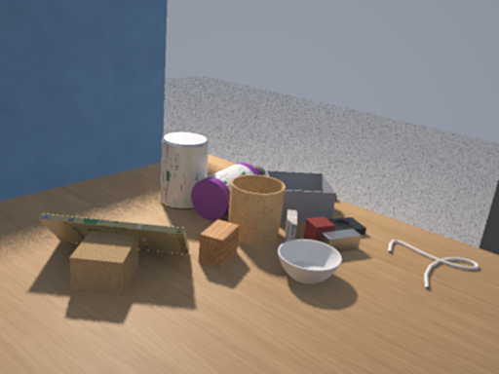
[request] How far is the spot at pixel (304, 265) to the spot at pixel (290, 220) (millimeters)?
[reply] 90
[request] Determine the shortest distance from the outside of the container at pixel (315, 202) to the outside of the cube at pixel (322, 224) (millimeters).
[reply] 46
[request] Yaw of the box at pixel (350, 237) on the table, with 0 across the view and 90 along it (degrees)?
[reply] 24
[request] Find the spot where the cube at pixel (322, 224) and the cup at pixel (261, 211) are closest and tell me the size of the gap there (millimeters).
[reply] 38
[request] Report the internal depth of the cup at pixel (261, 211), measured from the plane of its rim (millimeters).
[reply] 75
